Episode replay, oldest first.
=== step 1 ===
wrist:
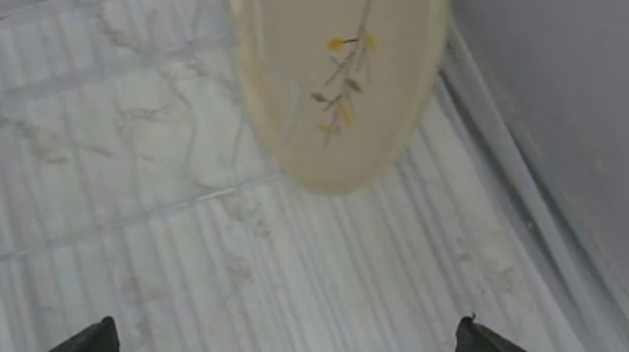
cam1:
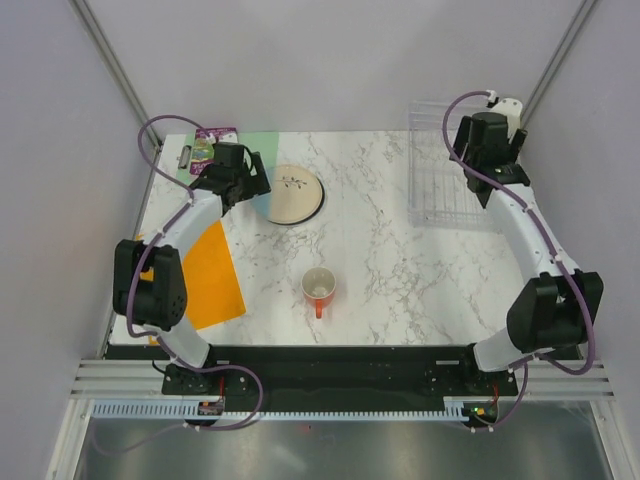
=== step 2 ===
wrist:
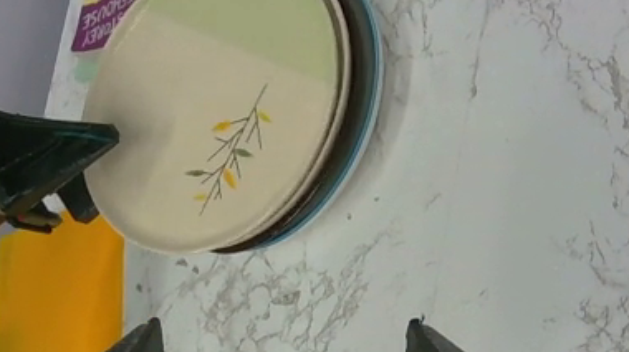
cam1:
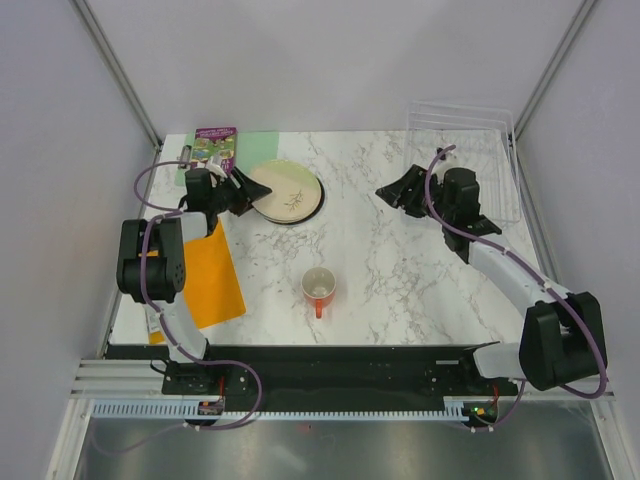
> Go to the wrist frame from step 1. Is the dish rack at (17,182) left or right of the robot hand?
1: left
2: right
1
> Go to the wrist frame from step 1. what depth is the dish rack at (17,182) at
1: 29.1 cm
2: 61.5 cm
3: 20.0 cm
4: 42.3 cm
4
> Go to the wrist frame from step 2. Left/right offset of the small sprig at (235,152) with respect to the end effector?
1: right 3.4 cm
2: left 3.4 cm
2
